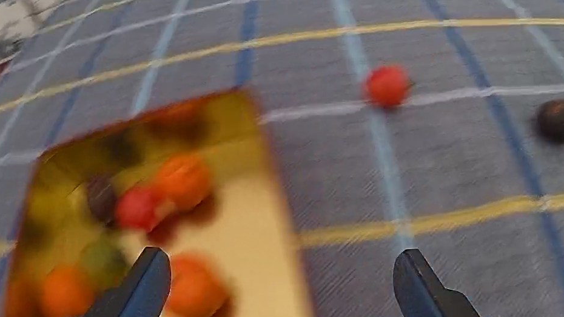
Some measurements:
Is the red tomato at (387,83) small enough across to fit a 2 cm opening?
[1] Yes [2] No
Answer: 2
